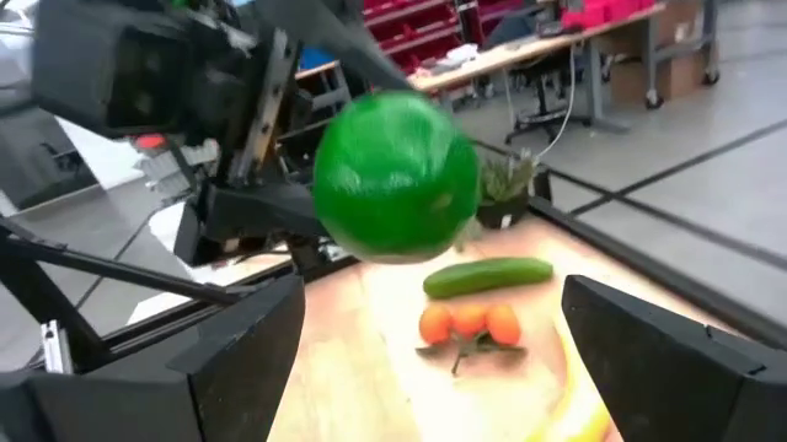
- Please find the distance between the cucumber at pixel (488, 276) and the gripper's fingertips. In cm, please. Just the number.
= 40.7
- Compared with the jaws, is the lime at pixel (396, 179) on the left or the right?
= left
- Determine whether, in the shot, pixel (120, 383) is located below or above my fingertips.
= below
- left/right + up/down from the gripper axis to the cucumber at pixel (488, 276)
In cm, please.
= 10.6 to the right, then 18.3 down
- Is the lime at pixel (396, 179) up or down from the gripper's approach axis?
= up
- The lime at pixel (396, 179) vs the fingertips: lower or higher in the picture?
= higher
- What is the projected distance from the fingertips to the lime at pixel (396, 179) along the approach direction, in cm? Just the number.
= 2.5
